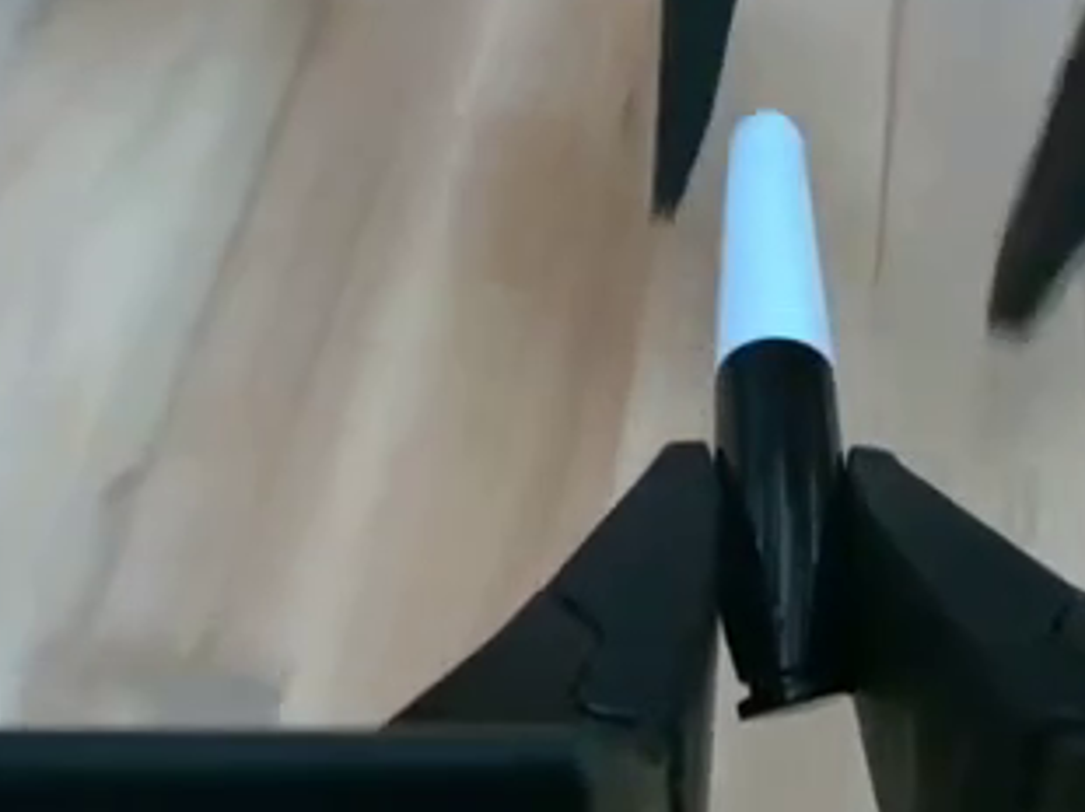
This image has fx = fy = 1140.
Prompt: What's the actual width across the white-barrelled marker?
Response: 1.1 cm

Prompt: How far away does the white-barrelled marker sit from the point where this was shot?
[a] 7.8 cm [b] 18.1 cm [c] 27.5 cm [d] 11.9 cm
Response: [d] 11.9 cm

